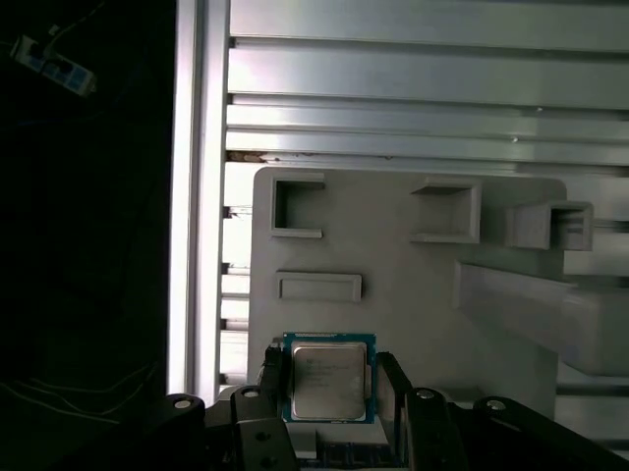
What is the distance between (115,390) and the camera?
1122 mm

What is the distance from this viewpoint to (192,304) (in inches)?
10.96

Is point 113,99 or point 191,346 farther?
point 113,99

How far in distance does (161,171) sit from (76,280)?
40.0 cm

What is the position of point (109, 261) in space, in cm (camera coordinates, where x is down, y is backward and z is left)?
(5.3, -111.1, 58.3)

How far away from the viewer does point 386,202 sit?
0.27 meters

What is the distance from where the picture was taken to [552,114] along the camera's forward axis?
0.27m

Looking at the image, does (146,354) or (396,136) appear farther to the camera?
(146,354)

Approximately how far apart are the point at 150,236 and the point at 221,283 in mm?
925

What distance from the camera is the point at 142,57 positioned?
1.10m

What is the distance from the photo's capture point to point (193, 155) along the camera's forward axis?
0.27m

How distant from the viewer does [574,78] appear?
0.27 metres

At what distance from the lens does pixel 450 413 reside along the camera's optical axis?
0.11 metres

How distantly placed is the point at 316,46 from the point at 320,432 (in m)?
0.27

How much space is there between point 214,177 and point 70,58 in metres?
1.13

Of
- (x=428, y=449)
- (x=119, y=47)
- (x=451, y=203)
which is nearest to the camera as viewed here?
(x=428, y=449)

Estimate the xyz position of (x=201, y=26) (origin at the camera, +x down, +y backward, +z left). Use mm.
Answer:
(-153, -273, 78)
